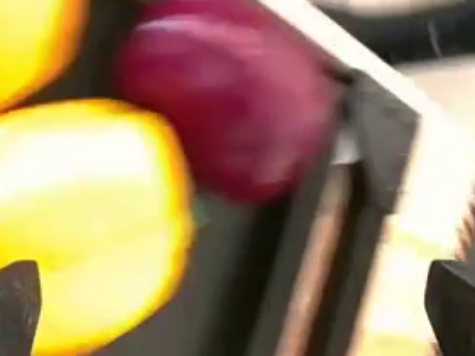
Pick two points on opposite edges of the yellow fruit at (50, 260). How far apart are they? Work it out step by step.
Real size ≈ 7.5 cm
Opposite edges: (2, 115), (81, 353)
Apparent size = √((81 − 2)² + (353 − 115)²) = 251 px
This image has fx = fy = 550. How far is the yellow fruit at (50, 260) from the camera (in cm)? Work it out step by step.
Distance = focal length × real size ÷ apparent size = 550 × 7.5 ÷ 251 = 16.4 cm
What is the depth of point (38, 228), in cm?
15.3
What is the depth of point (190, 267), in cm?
26.3
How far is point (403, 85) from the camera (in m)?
0.34
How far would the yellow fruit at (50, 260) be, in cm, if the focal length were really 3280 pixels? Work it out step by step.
Distance = focal length × real size ÷ apparent size = 3280 × 7.5 ÷ 251 = 98.0 cm
